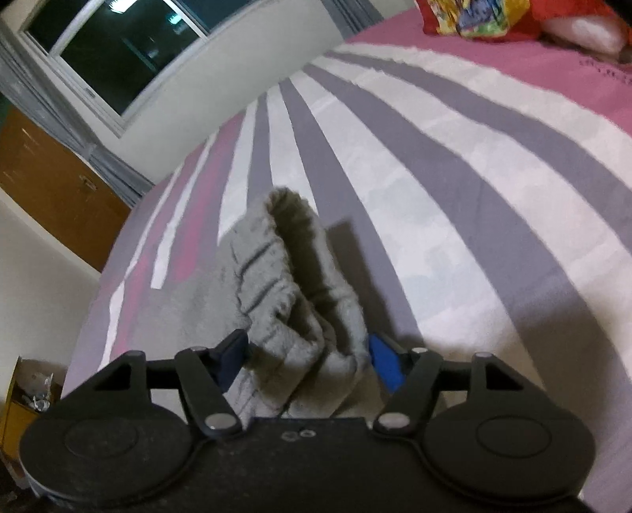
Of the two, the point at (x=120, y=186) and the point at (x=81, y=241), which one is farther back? the point at (x=81, y=241)
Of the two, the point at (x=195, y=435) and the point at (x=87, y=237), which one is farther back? the point at (x=87, y=237)
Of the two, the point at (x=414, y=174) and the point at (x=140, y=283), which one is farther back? the point at (x=140, y=283)
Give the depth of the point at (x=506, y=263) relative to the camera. 0.153 m
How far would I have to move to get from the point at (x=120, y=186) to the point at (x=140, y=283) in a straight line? 1.729 m
